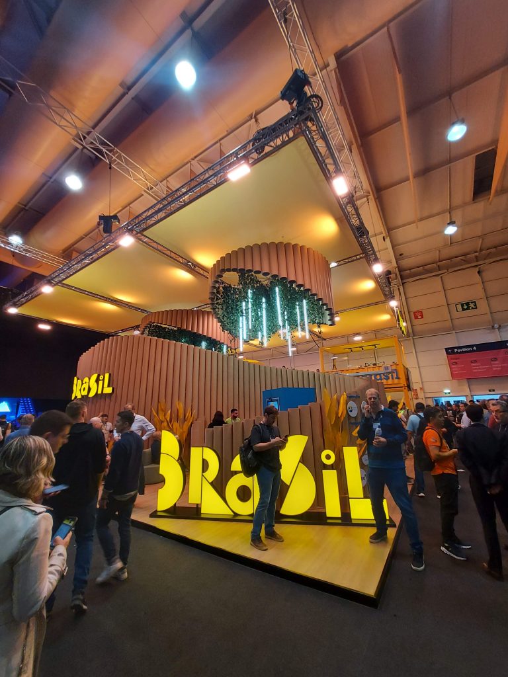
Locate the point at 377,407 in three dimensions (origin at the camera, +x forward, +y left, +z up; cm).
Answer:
(297, -133, -74)

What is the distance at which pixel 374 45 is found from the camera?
4.44 m

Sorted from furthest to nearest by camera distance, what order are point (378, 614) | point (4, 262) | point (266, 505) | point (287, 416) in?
1. point (4, 262)
2. point (287, 416)
3. point (266, 505)
4. point (378, 614)

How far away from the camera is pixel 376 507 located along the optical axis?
283 cm

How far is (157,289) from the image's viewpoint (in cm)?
923

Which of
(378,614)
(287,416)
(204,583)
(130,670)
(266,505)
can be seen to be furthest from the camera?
(287,416)

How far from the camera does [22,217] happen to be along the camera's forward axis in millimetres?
7656

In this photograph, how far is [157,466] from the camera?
574cm

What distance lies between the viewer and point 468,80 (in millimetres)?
4938

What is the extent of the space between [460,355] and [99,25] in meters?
14.3

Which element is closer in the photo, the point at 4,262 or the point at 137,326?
the point at 4,262

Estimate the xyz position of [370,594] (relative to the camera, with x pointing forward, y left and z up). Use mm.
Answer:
(2016, -853, -1869)

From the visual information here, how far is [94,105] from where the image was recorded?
14.1ft

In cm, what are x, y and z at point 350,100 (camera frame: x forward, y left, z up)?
(528, -184, 455)

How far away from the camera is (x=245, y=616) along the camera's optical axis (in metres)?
1.94

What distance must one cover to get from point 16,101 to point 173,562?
705 centimetres

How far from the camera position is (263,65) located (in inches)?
157

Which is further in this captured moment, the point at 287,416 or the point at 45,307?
the point at 45,307

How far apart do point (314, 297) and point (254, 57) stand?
4211mm

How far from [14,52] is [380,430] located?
782 centimetres

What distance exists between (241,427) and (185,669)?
7.92 ft

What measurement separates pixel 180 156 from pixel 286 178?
206 centimetres

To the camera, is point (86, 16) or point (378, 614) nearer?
point (378, 614)
